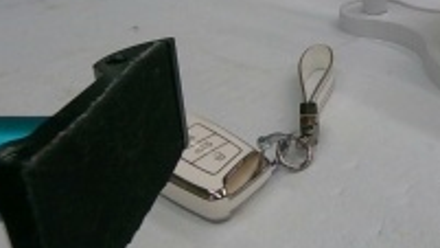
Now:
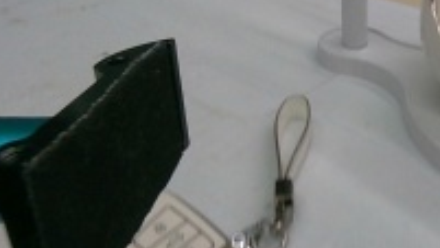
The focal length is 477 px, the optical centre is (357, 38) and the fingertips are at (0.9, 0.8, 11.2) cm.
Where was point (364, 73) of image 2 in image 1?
[385, 33]
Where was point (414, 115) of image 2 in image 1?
[437, 59]
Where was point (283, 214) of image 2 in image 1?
[309, 132]
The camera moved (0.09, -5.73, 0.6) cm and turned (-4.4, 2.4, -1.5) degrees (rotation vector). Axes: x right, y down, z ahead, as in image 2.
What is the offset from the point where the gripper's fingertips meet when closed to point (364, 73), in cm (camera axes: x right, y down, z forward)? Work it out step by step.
Same point in image 1: (385, 33)
Lens distortion: small
Corrected for the turn = (385, 33) rotated by (4.4, -2.4, 1.5) degrees = (366, -3)
Disparity in y = -3 - 73 = -76 px
Pixels from centre = -3 - 38 = -41 px
Depth = (focal length × move down - pixels from centre × move ahead) / disparity = (477 × (-5.73) - (-41) × 0.6) / (-76) = (-2733.21 - (-24.6)) / (-76) = -2708.61 / (-76) = 35.6 cm
Right of the camera = (x - centre x) × depth / focal length = (364 - 357) × 35.6 / 477 = 0.5 cm
Down from the camera = (y - centre y) × depth / focal length = (73 - 38) × 35.6 / 477 = 2.6 cm
From the fingertips = (right, down, depth) - fingertips = (0.5, 2.6, 35.6) - (0.9, 0.8, 11.2) = (-0.4, 1.8, 24.4) cm
Would the fingertips close on that exact spot? no
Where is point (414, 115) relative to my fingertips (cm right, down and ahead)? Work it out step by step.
Same point in image 1: (437, 59)
Lens distortion: small
Corrected for the turn = (437, 59) rotated by (4.4, -2.4, 1.5) degrees = (416, 24)
Disparity in y = 24 - 115 = -91 px
Pixels from centre = 24 - 38 = -14 px
Depth = (focal length × move down - pixels from centre × move ahead) / disparity = (477 × (-5.73) - (-14) × 0.6) / (-91) = (-2733.21 - (-8.4)) / (-91) = -2724.81 / (-91) = 29.9 cm
Right of the camera = (x - centre x) × depth / focal length = (414 - 357) × 29.9 / 477 = 3.6 cm
Down from the camera = (y - centre y) × depth / focal length = (115 - 38) × 29.9 / 477 = 4.8 cm
From the fingertips = (right, down, depth) - fingertips = (3.6, 4.8, 29.9) - (0.9, 0.8, 11.2) = (2.7, 4.0, 18.7) cm
Would the fingertips close on that exact spot? no
